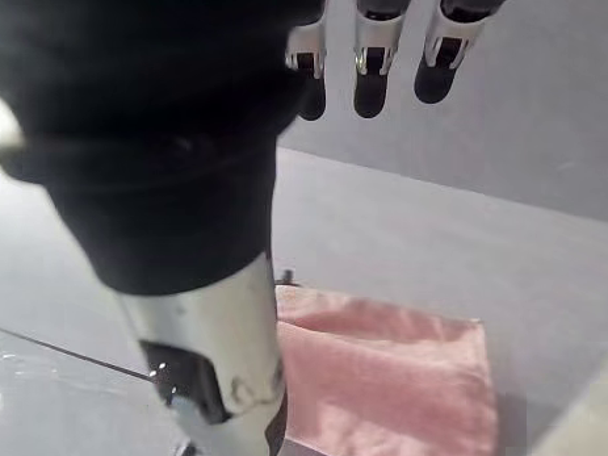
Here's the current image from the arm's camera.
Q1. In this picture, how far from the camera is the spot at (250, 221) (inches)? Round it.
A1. 5

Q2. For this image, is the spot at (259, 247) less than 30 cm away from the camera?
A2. Yep

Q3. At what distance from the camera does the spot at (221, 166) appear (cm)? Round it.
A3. 8

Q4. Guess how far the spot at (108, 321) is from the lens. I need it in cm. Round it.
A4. 68

